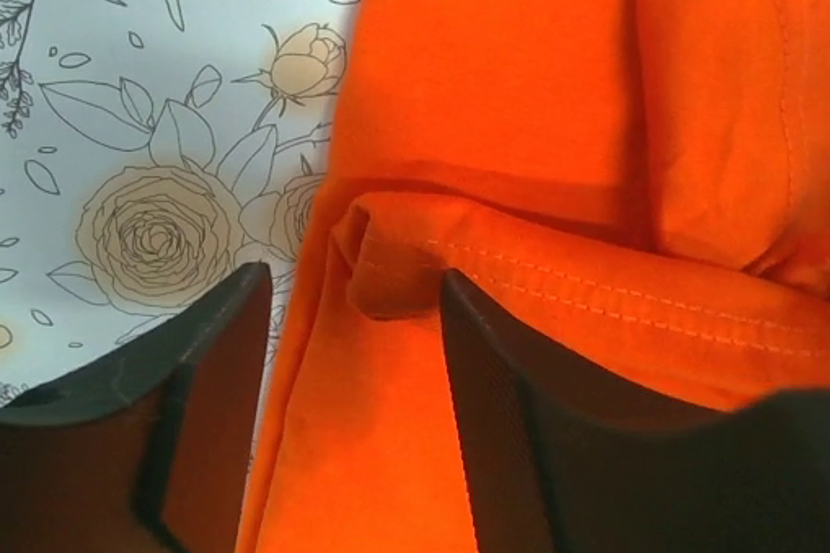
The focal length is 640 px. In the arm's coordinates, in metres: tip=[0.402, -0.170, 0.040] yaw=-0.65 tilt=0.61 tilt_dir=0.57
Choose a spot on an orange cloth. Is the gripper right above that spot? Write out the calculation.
Orange cloth: at (613, 110)
Spot straight below the gripper: (349, 282)
Offset right in the image ≈ 0.070 m
Offset up in the image ≈ 0.037 m
Image right, in the arm's axes = (cos(yaw), sin(yaw)) = (cos(-0.65), sin(-0.65)) = (0.796, -0.605)
Image up, in the arm's axes = (-sin(yaw), cos(yaw)) = (0.605, 0.796)
Move = offset right * image right + offset up * image up = 0.070 * (0.796, -0.605) + 0.037 * (0.605, 0.796) = (0.078, -0.013) m
New position = tip + move = (0.402, -0.170) + (0.078, -0.013) = (0.480, -0.183) m
Length of the move = sqrt(0.078^2 + (-0.013)^2) = 0.079 m
Lined up (within 0.02 m)? 0.079 >= 0.02, so no
